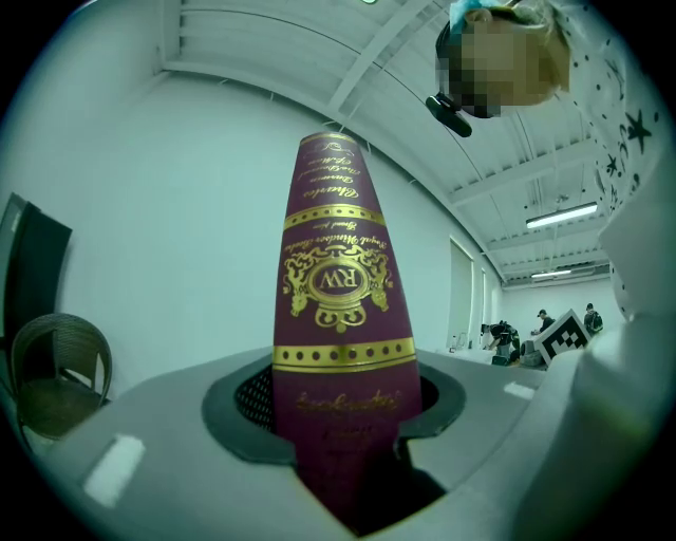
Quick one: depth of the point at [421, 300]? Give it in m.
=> Depth: 1.46 m.
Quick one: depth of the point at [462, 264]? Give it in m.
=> Depth: 2.46 m.
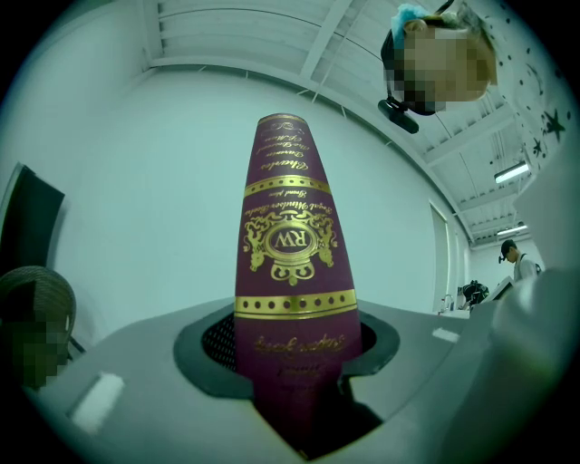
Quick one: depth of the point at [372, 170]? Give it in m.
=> Depth: 1.04 m.
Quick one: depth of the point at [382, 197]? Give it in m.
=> Depth: 1.00 m.
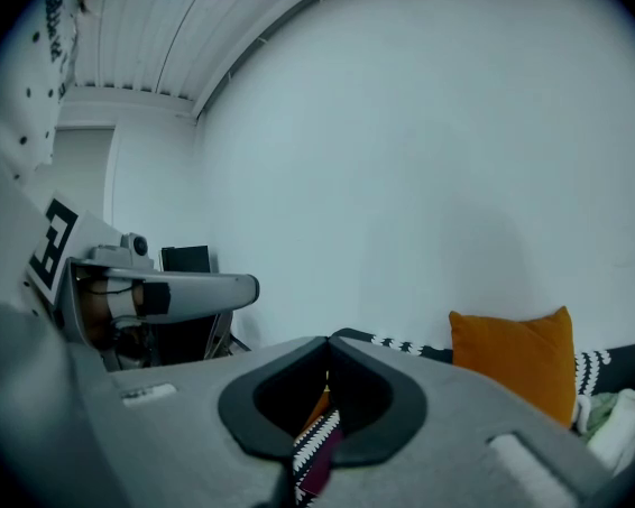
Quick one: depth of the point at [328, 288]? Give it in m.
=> Depth: 0.71 m.
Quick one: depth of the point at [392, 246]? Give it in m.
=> Depth: 0.51 m.
